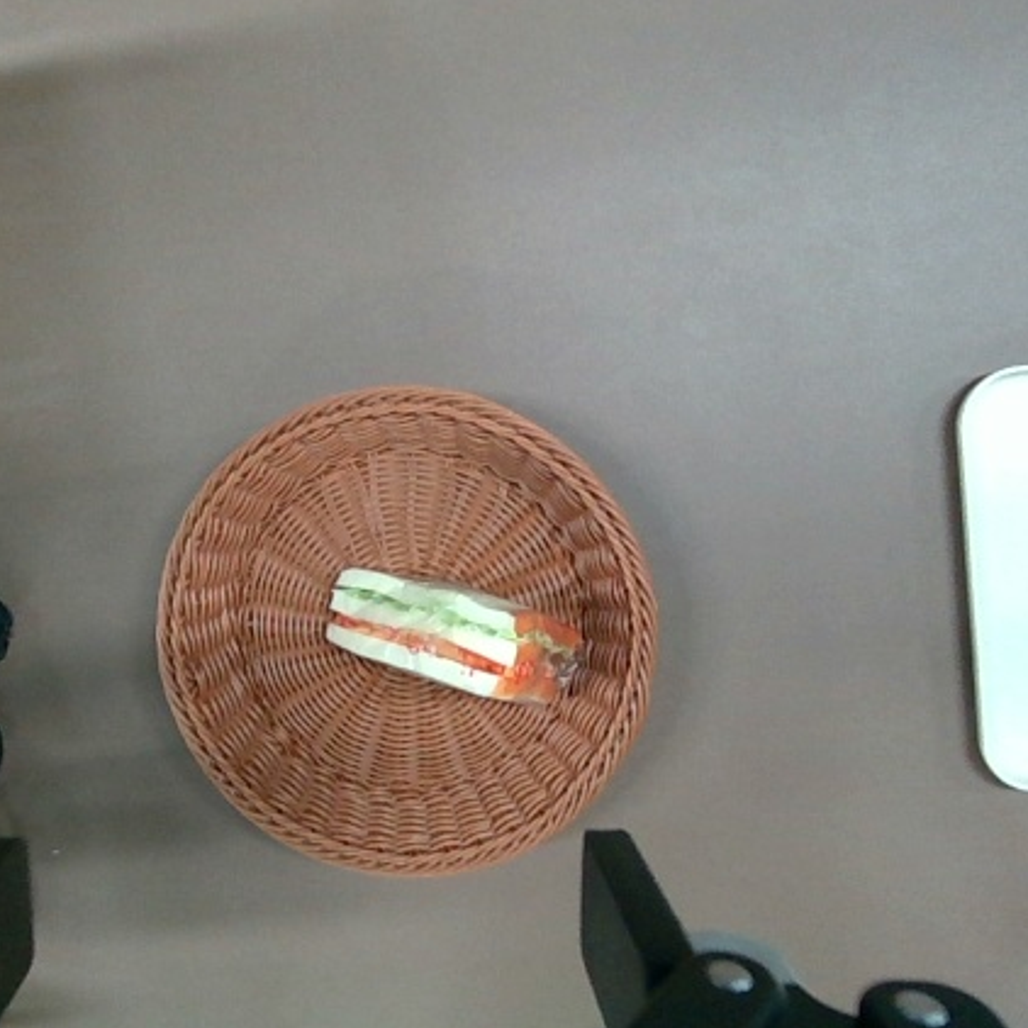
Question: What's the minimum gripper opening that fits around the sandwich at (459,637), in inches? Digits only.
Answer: 2.0

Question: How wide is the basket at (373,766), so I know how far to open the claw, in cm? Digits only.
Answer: 29.1

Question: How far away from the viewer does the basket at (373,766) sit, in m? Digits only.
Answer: 0.607

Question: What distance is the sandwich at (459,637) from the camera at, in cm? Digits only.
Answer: 49.6

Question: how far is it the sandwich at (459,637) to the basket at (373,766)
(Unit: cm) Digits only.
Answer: 15.4

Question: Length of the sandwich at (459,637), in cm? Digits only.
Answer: 15.0

